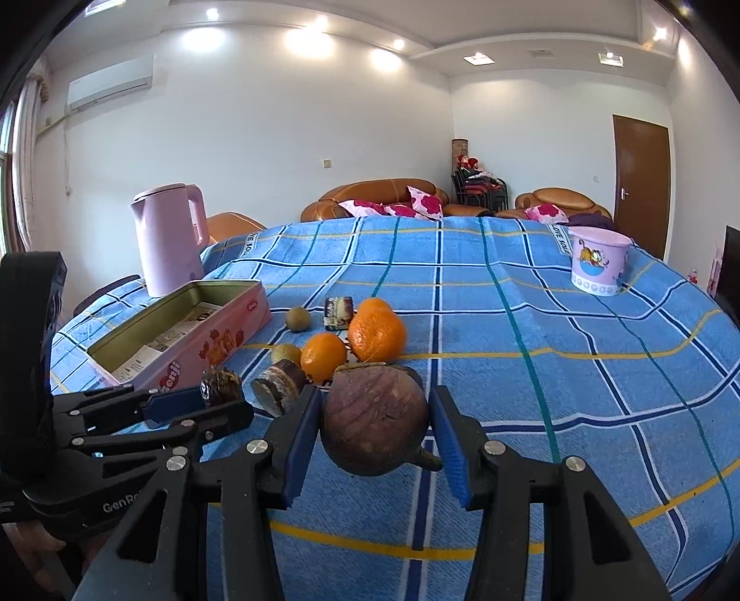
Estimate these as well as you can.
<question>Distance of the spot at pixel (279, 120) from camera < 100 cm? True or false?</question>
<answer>False.</answer>
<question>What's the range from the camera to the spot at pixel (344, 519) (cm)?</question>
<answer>That's 11.7 cm.</answer>
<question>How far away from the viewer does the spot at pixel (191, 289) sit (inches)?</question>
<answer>The depth is 13.9 in.</answer>
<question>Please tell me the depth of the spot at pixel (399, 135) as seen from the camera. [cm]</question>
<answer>That's 311.0 cm.</answer>
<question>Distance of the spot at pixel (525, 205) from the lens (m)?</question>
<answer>About 3.131 m.</answer>
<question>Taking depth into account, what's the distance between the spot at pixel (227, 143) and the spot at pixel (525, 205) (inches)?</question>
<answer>approx 137.6 in</answer>
